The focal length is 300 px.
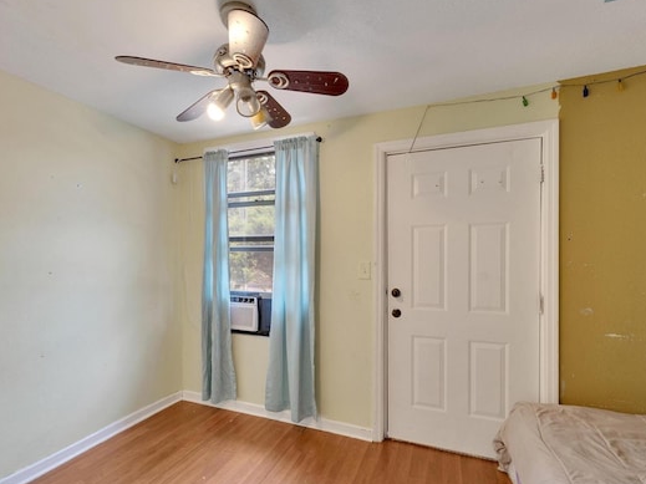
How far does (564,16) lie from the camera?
1.38 metres

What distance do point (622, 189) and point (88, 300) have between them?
3.50 meters

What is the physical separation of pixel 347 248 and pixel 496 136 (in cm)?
122

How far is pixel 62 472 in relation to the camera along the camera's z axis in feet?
6.01

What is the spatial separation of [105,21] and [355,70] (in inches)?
48.4

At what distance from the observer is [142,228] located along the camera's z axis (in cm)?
256

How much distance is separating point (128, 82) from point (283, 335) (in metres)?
2.01

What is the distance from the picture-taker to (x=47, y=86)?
1898 mm

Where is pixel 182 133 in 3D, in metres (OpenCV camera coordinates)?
(-1.25, -0.96, 2.68)

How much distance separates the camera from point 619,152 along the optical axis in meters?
1.79

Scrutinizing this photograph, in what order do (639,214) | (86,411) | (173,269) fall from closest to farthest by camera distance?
(639,214) → (86,411) → (173,269)

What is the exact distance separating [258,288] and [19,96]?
1997 millimetres

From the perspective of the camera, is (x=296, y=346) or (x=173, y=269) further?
(x=173, y=269)

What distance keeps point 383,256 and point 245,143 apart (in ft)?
5.04

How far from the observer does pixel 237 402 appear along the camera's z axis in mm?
2622

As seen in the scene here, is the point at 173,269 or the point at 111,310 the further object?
the point at 173,269

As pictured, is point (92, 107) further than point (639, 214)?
Yes

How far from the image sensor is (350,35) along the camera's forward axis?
1.47 metres

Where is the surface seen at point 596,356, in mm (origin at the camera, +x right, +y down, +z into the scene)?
(1599, 672, 1798)

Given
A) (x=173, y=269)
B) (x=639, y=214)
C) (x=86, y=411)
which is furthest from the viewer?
(x=173, y=269)

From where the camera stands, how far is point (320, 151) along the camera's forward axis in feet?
7.93

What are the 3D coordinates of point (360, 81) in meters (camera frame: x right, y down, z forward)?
(0.23, -0.98, 1.87)

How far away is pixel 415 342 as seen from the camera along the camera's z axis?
2174 millimetres
